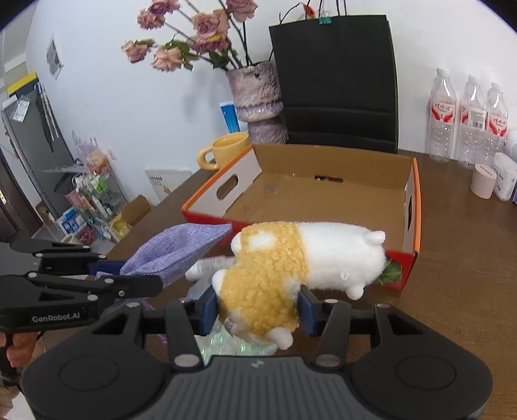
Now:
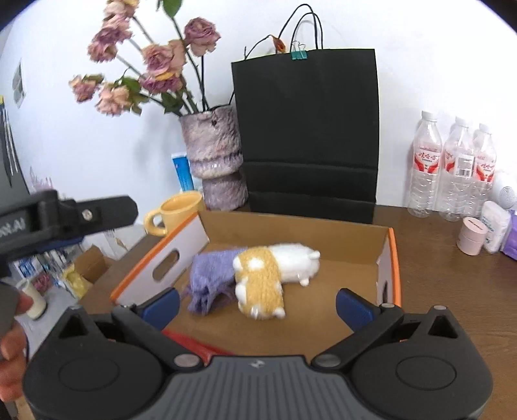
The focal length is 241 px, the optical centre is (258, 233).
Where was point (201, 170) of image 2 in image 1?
[247, 114]
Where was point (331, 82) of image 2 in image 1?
[352, 42]
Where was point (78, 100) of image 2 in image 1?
[131, 61]
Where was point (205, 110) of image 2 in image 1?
[249, 65]
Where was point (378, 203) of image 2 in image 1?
[402, 147]
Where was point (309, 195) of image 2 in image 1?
[339, 134]
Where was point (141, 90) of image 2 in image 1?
[190, 51]
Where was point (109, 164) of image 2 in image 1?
[157, 118]
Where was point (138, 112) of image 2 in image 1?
[189, 68]
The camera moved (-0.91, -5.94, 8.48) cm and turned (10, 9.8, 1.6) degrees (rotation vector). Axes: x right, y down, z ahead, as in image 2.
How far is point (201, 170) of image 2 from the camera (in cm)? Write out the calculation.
Same point in image 1: (247, 114)
Lens distortion: too large to triangulate
Estimated depth ≈ 49.9 cm
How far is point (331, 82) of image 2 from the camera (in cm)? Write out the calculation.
Same point in image 1: (352, 42)
Lens distortion: too large to triangulate
Estimated depth ≈ 30.8 cm
